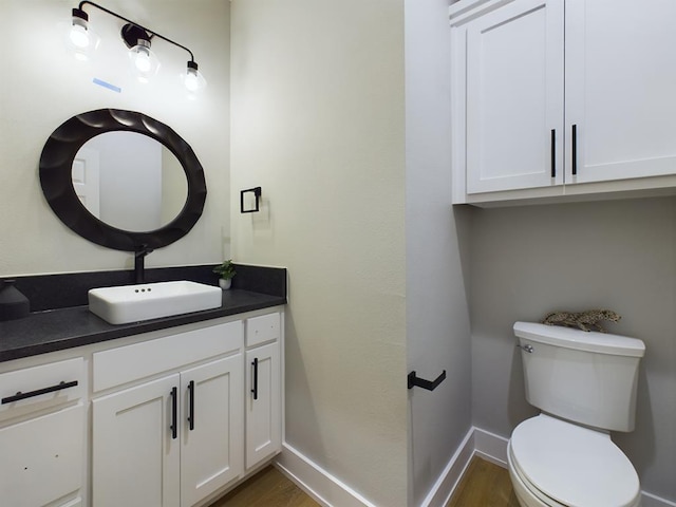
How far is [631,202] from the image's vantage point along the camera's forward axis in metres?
1.31

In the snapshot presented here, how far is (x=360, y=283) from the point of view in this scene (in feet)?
4.09

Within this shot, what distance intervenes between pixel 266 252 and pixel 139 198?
710 mm

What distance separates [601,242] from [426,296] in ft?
2.91

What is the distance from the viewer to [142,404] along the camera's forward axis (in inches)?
42.6

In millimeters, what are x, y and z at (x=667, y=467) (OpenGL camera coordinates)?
(1375, -894, -1269)

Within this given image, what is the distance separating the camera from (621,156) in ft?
3.62

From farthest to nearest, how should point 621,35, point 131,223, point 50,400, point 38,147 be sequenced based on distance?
1. point 131,223
2. point 38,147
3. point 621,35
4. point 50,400

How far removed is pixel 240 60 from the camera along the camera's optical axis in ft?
6.07

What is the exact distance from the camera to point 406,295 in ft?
3.66

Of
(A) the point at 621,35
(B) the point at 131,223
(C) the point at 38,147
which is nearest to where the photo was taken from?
(A) the point at 621,35

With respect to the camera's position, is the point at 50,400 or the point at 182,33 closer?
the point at 50,400

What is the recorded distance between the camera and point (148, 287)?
1.49m

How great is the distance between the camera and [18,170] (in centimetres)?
124

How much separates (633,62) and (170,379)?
80.3 inches

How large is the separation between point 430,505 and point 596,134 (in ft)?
5.25

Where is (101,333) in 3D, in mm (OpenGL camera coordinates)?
(-756, -256, -973)

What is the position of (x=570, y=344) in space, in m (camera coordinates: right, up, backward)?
(1.00, -0.39, -1.30)

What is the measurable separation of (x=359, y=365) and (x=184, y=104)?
1.71 m

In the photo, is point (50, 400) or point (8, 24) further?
point (8, 24)

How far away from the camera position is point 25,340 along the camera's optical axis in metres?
0.88

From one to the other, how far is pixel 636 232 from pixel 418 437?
4.17 ft

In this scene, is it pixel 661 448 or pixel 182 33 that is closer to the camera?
pixel 661 448
